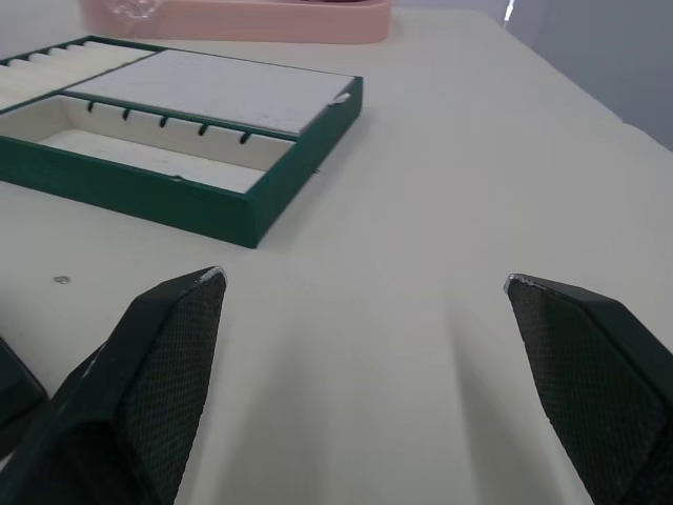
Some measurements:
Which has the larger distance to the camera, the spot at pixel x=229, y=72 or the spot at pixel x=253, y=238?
the spot at pixel x=229, y=72
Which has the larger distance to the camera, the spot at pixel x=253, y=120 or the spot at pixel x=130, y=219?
the spot at pixel x=253, y=120
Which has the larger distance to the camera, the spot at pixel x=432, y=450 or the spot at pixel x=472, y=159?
the spot at pixel x=472, y=159
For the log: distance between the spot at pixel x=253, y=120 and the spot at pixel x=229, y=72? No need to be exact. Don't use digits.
seventy-six millimetres
